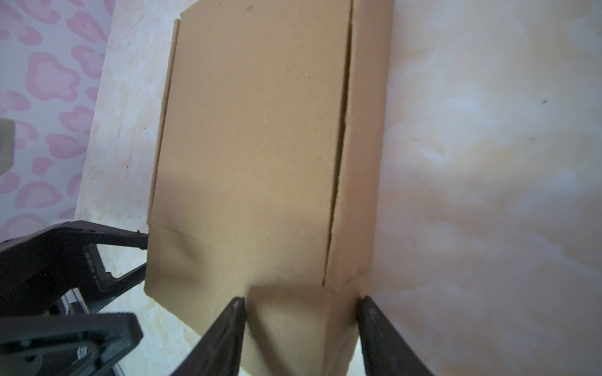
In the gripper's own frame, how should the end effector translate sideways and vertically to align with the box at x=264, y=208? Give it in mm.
14 mm to the left and 37 mm up

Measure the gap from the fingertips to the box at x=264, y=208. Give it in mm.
Around 45 mm

